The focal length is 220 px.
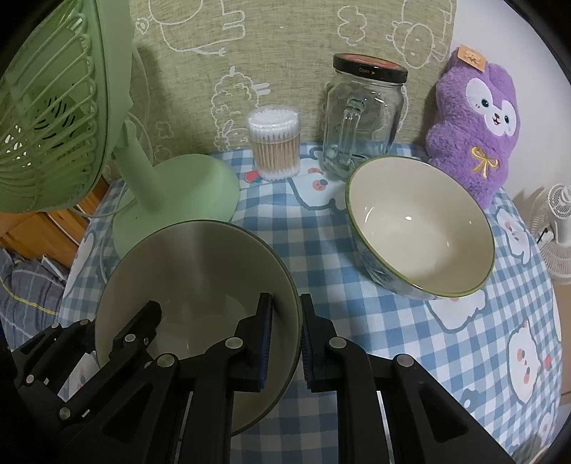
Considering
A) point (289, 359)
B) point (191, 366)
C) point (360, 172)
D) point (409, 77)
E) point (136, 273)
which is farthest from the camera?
point (409, 77)

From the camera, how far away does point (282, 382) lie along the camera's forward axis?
81mm

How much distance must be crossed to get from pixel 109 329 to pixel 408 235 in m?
0.241

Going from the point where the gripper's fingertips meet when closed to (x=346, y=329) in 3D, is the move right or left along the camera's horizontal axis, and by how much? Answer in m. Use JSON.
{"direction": "right", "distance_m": 0.046}

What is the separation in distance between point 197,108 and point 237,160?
91 millimetres

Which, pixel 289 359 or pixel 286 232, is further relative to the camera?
pixel 286 232

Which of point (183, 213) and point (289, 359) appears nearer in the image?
point (289, 359)

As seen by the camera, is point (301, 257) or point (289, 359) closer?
point (289, 359)

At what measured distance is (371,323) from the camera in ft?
0.508

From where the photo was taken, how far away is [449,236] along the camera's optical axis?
0.151 meters

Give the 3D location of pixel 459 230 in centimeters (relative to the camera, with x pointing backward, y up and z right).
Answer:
(-14.1, 1.3, 14.6)

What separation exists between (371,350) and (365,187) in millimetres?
123

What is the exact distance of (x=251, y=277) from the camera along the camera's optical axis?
0.422 ft

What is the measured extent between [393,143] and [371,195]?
0.622ft

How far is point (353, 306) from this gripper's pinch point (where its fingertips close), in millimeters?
65

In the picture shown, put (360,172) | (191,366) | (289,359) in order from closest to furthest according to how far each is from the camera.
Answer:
(191,366) → (289,359) → (360,172)

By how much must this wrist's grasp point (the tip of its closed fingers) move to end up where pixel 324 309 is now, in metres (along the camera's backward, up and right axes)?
(-0.035, -0.013, 0.031)

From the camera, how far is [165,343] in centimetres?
12.8

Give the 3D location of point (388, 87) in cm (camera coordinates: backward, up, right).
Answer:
(-13.6, 13.4, 8.8)

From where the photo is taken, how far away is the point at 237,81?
202mm

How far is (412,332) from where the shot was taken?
14.6 cm

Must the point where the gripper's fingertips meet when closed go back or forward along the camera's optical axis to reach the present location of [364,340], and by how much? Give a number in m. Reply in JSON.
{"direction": "forward", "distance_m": 0.019}

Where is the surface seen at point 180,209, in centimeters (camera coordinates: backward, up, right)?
(-20.3, 3.6, -10.4)

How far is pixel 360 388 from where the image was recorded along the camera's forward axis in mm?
52

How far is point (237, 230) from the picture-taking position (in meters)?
0.125

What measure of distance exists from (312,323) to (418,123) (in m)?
0.322

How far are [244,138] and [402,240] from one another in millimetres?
232
